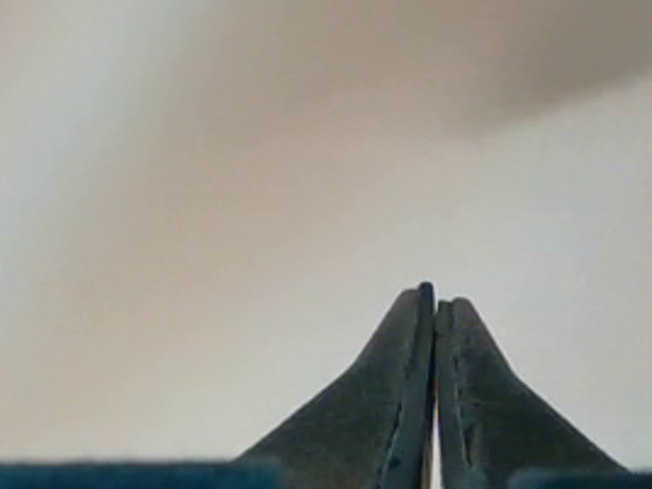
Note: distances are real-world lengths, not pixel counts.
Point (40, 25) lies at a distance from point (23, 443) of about 0.118 m.
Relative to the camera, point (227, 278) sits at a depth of 0.215 m.
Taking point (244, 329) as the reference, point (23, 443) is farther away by 0.047 m.
